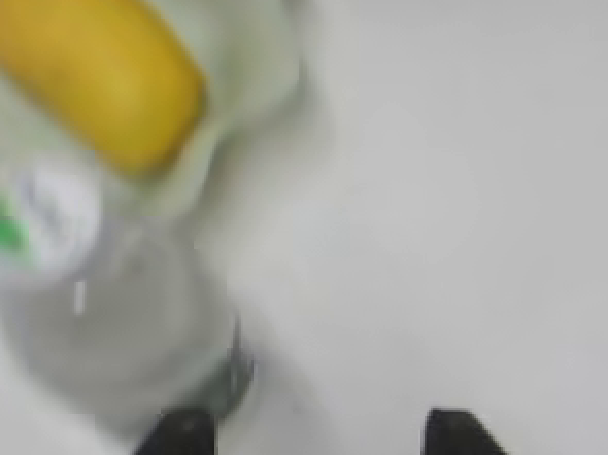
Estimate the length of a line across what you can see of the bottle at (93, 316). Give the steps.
Physical span ≈ 5.2 cm
Edge pixels: (45, 383), (159, 226)
Span in pixels = √((159 - 45)² + (383 - 226)²) = 194 px
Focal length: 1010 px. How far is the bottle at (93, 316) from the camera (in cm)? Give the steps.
Depth = focal length · physical span / span in pixels = 1010 · 5.2 / 194 = 27.1 cm
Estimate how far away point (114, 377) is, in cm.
26.5
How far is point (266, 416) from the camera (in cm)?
36.7
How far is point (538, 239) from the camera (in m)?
0.39
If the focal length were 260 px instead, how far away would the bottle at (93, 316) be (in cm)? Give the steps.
Depth = focal length · physical span / span in pixels = 260 · 5.2 / 194 = 7.0 cm
